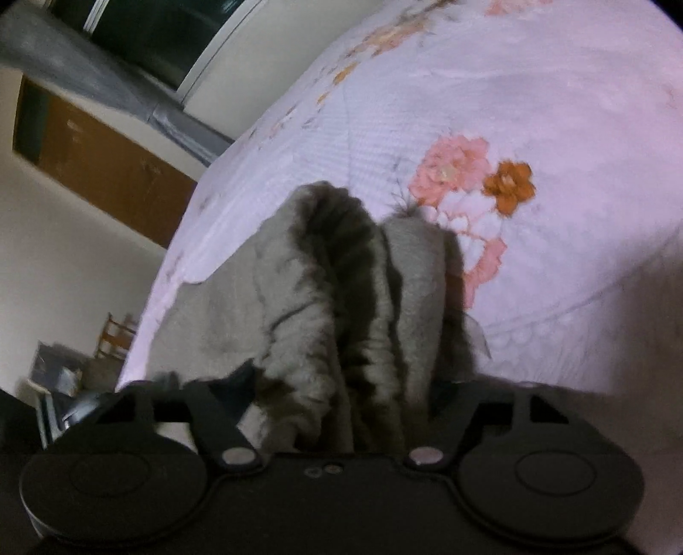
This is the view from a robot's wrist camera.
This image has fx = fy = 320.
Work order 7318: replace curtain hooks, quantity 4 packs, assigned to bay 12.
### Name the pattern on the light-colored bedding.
The bedding has a floral pattern with pink, white and orange flowers.

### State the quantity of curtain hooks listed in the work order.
4 packs

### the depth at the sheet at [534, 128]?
0.4 ft

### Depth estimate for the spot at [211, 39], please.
4.0 ft

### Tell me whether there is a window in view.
Yes, part of a window is visible at the top left.

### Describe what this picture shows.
A tilted wrist-camera view shows a dark gripper in front of a crumpled grayish-brown piece of fabric lying on a bed, with part of a room in the background.

